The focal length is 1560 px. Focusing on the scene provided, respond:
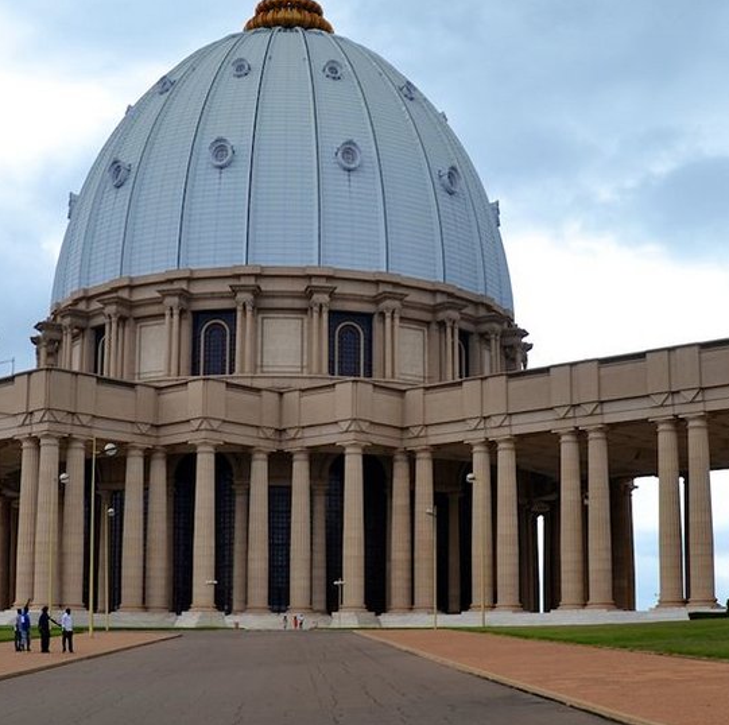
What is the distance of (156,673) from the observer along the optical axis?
114 ft

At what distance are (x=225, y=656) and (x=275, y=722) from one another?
23261 millimetres

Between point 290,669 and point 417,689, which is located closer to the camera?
point 417,689

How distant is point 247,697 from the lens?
1026 inches

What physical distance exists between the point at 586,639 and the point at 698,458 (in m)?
31.7

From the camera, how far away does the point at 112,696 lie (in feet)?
89.5

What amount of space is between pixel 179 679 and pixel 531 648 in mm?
14202

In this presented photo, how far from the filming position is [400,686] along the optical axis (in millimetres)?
28360

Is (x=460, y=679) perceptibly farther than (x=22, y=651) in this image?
No

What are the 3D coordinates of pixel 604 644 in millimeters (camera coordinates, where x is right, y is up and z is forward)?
(6402, -7528, 41710)

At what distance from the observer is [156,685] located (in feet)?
98.7

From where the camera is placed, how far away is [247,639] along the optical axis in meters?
62.1

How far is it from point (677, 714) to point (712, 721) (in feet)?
3.81

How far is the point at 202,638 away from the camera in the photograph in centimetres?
6528

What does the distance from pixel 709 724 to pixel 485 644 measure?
30.7m

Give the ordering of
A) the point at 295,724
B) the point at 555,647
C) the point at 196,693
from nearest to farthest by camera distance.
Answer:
the point at 295,724 < the point at 196,693 < the point at 555,647

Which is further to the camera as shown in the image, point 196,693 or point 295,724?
point 196,693

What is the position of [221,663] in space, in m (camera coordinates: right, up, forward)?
(-3.57, -7.52, 39.20)

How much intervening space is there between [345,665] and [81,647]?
17695mm

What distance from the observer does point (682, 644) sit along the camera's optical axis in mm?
37138

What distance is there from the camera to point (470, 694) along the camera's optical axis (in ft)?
84.2

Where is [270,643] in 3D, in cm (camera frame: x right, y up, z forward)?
(-333, -993, 5544)

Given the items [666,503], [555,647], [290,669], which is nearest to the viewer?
[290,669]
